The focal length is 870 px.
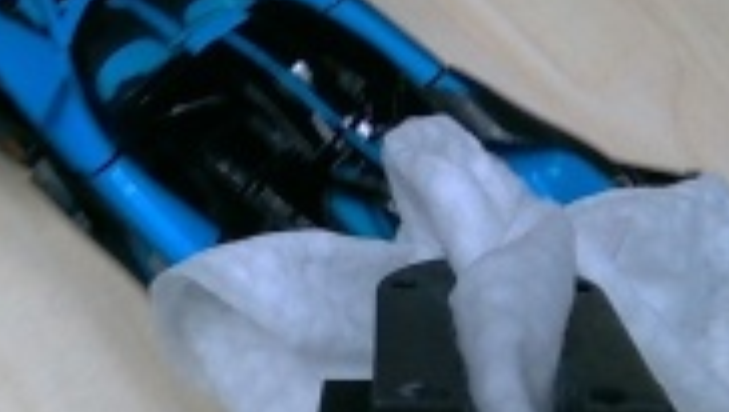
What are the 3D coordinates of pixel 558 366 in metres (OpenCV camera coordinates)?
(0.019, 0.016, 0.085)

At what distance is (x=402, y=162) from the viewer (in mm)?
107

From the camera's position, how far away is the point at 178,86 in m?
0.147

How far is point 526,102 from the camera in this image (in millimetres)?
184

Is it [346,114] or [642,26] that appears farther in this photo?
[642,26]

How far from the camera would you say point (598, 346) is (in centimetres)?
8.4

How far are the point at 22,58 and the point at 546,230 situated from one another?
0.102 meters

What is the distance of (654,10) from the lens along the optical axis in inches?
7.85

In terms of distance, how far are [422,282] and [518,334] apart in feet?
0.046

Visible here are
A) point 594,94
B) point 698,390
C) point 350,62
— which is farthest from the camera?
point 594,94

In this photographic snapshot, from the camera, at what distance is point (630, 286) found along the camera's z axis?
109mm

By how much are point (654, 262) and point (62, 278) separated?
104mm

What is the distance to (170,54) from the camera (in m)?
0.152

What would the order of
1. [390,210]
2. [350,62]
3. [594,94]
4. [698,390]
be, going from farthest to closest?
[594,94] > [350,62] > [390,210] > [698,390]

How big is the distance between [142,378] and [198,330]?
0.043m

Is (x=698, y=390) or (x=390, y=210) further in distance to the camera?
(x=390, y=210)

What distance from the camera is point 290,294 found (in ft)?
0.344

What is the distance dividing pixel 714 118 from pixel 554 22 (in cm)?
4.1

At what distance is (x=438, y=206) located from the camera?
0.100m

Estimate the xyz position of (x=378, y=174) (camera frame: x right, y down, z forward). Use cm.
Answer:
(0.2, -0.5, 13.7)

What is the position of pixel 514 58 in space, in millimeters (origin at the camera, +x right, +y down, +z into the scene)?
(33, -32, 190)

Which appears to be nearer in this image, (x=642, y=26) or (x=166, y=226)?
(x=166, y=226)

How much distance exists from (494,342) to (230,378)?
0.134 ft
